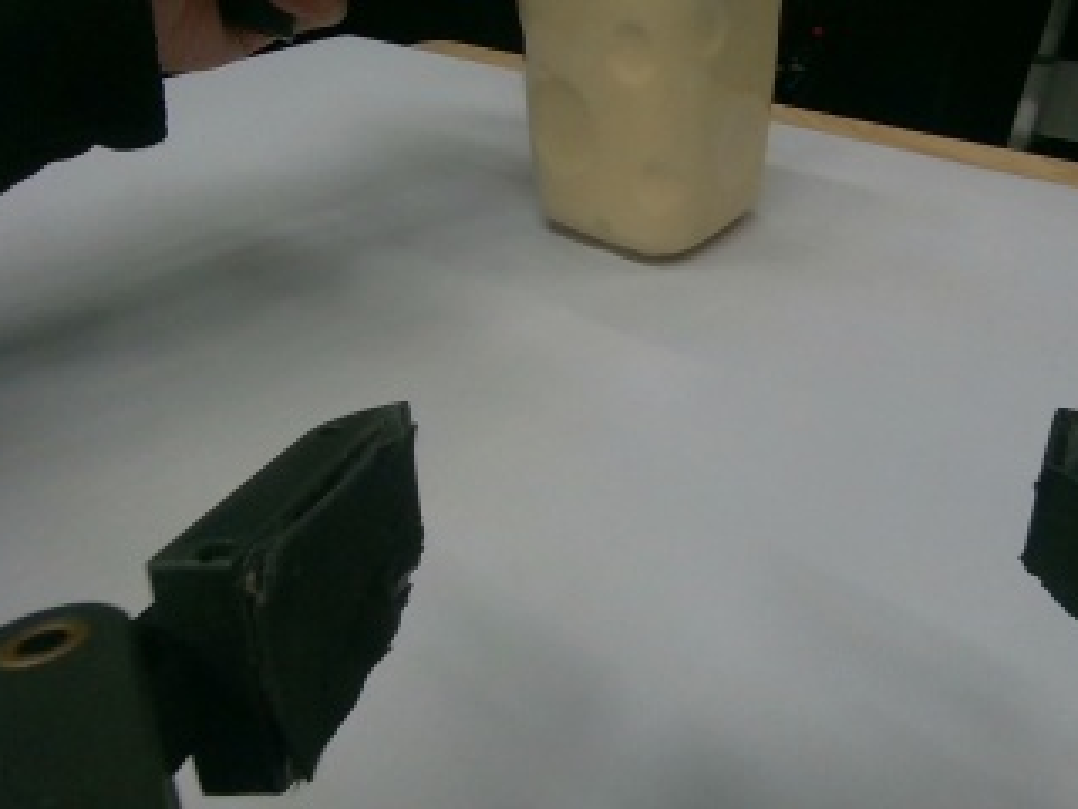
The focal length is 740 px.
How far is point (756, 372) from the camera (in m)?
0.248
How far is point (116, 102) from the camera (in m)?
0.224
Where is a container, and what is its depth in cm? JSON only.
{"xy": [648, 69], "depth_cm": 25.3}
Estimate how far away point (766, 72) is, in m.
0.292
